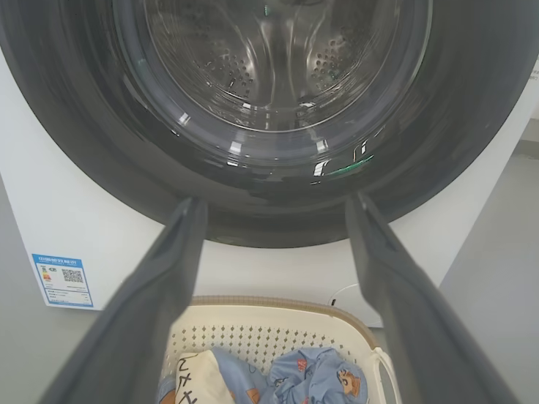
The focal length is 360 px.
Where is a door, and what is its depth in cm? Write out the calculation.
Pixel: (37, 66)
Edge pixels: (8, 66), (534, 66)
Apparent size = 534 - 8 = 526 px
Real size ≈ 48.0 cm
Depth = focal length * real size / apparent size = 360 * 48.0 / 526 = 32.9 cm
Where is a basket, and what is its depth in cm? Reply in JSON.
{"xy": [257, 323], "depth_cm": 48.4}
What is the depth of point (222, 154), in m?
0.42
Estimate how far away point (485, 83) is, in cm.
34.0
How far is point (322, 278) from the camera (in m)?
0.52
